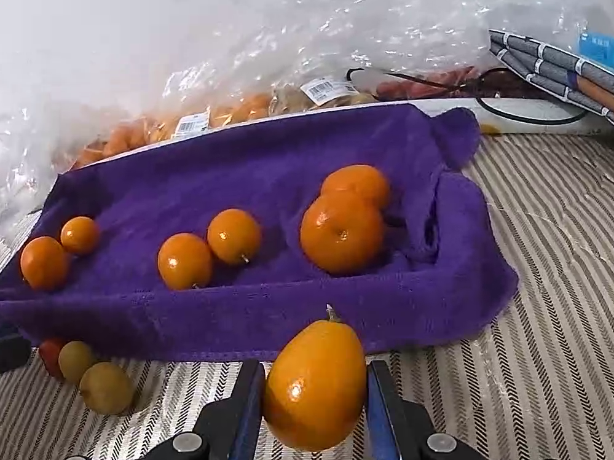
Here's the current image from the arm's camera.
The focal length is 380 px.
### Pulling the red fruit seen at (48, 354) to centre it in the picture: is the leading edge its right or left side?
right

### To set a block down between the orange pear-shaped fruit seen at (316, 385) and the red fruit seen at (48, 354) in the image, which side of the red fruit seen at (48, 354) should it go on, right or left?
right

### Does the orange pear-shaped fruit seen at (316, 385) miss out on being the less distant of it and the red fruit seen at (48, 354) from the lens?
no

